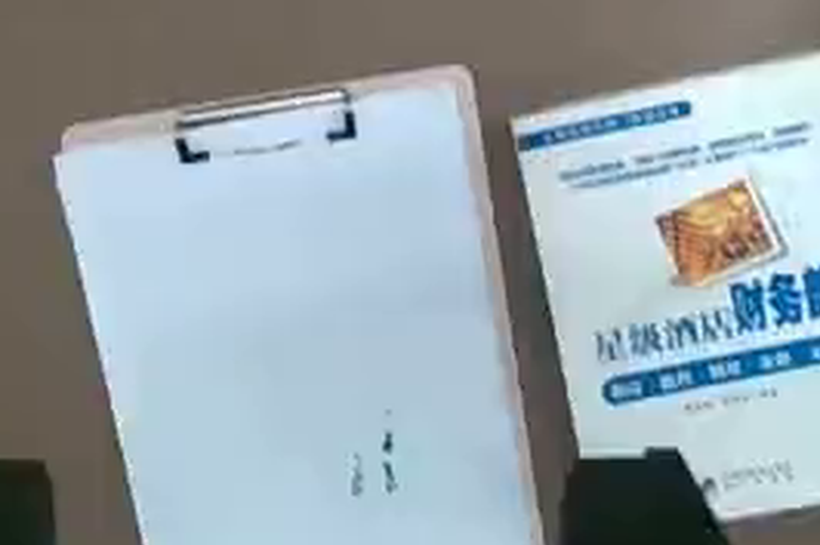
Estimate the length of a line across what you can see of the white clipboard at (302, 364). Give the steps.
Physical size ~ 22.1 cm
Opposite edges: (111, 394), (510, 333)
Size in pixels = sqrt((510 - 111)**2 + (394 - 333)**2) = 404 px
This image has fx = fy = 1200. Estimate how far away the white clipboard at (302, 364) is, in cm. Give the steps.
Distance = focal length * physical size / size in pixels = 1200 * 22.1 / 404 = 65.6 cm
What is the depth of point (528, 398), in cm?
65.4
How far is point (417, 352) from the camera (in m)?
0.647
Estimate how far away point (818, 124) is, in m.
0.614
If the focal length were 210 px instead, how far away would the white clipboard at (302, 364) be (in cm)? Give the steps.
Distance = focal length * physical size / size in pixels = 210 * 22.1 / 404 = 11.5 cm
